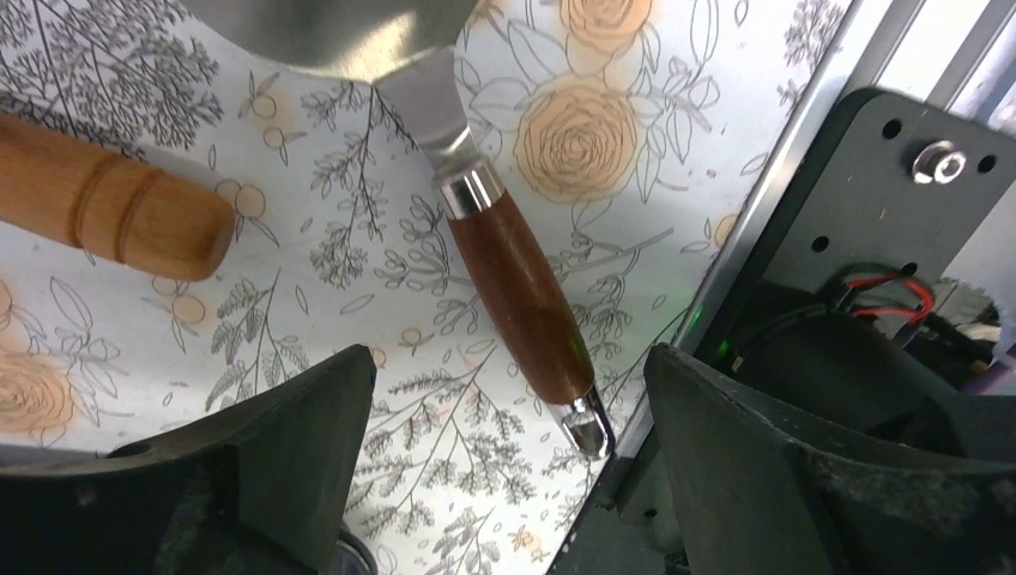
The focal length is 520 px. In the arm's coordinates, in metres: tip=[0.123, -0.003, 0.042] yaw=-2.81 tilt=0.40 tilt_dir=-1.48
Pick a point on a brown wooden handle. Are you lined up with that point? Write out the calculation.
Brown wooden handle: at (502, 254)
Spot straight below the gripper: (504, 321)
Gap right in the image ≈ 0.000 m
Gap up in the image ≈ 0.023 m
Image right, in the arm's axes = (cos(yaw), sin(yaw)) = (cos(-2.81), sin(-2.81)) = (-0.946, -0.326)
Image up, in the arm's axes = (-sin(yaw), cos(yaw)) = (0.326, -0.946)
Move = gap right * image right + gap up * image up = 0.000 * (-0.946, -0.326) + 0.023 * (0.326, -0.946) = (0.007, -0.022) m
New position = tip + move = (0.123, -0.003) + (0.007, -0.022) = (0.130, -0.025) m
Distance to move = sqrt(0.007^2 + (-0.022)^2) = 0.023 m
Lined up (within 0.02 m)? 0.023 >= 0.02, so no
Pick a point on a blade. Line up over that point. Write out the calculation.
Blade: at (417, 90)
Spot straight below the gripper: (504, 321)
Gap right in the image ≈ -0.023 m
Gap up in the image ≈ 0.068 m
Image right, in the arm's axes = (cos(yaw), sin(yaw)) = (cos(-2.81), sin(-2.81)) = (-0.946, -0.326)
Image up, in the arm's axes = (-sin(yaw), cos(yaw)) = (0.326, -0.946)
Move = gap right * image right + gap up * image up = -0.023 * (-0.946, -0.326) + 0.068 * (0.326, -0.946) = (0.044, -0.057) m
New position = tip + move = (0.123, -0.003) + (0.044, -0.057) = (0.167, -0.060) m
Distance to move = sqrt(0.044^2 + (-0.057)^2) = 0.072 m
Lined up before the move (within 0.02 m)? 0.072 >= 0.02, so no
